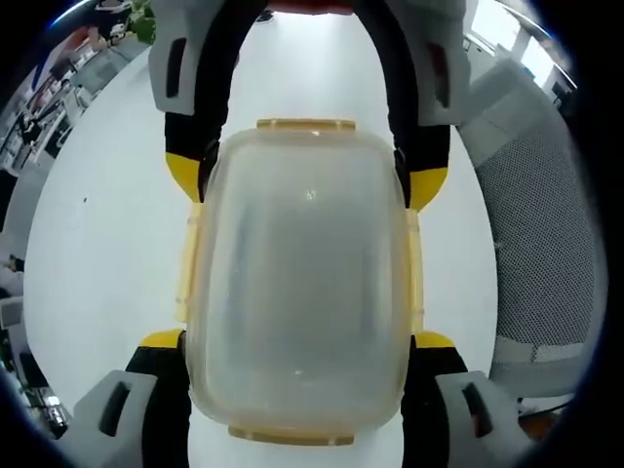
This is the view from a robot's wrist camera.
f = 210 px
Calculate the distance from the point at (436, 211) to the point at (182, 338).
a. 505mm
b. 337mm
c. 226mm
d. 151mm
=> c
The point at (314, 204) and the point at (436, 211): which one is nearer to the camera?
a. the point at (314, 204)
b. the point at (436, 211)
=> a
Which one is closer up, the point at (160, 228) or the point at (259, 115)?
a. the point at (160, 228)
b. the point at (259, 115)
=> a
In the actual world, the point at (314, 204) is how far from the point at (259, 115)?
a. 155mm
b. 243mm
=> a
